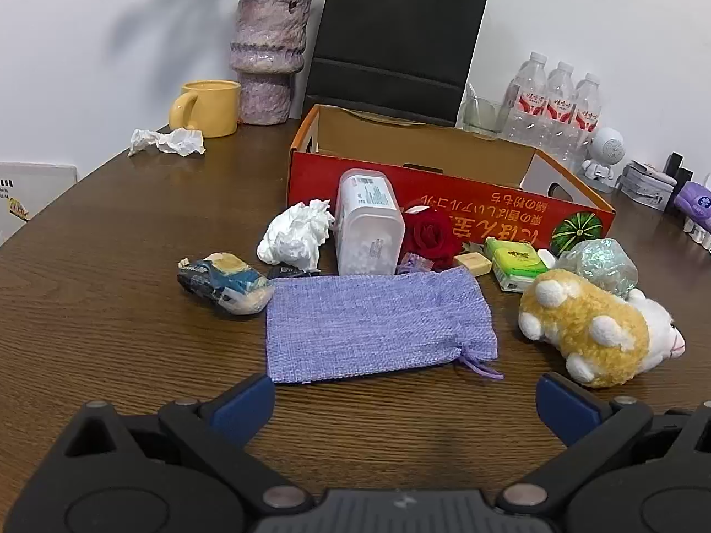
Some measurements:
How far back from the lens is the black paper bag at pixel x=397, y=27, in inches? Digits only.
22.5
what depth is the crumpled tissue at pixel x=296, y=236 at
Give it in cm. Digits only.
28.5
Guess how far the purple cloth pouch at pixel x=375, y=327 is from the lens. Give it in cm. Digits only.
24.8
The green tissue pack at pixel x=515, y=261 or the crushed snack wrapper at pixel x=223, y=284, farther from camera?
green tissue pack
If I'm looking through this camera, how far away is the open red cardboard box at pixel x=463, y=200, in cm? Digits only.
36.7
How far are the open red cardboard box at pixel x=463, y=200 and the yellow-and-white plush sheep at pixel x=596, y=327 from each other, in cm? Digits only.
17.5
